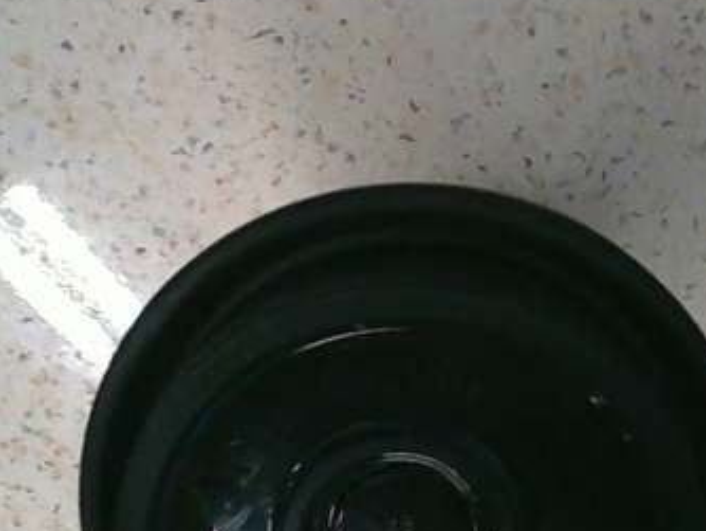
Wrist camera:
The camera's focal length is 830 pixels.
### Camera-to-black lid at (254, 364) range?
About 9.3 cm.

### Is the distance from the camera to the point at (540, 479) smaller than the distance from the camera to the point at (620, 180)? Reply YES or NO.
YES

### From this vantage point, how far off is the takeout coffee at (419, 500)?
Its depth is about 9.4 cm.

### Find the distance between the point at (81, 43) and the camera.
Maybe 21.4 cm.

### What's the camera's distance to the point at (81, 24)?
Roughly 21.3 cm from the viewpoint.

